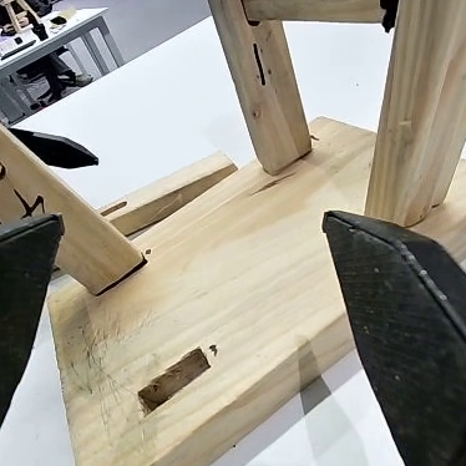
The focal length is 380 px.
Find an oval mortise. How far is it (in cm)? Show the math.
Location: (192, 365)
Edges: (141, 404), (204, 355)
Apparent size = sqrt((204 - 141)^2 + (404 - 355)^2) = 80 px
True size: about 3.6 cm
Depth = focal length * true size / apparent size = 380 * 3.6 / 80 = 17.1 cm
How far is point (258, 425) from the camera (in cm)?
16.3
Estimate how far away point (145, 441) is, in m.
0.153
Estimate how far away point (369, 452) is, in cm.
14.2
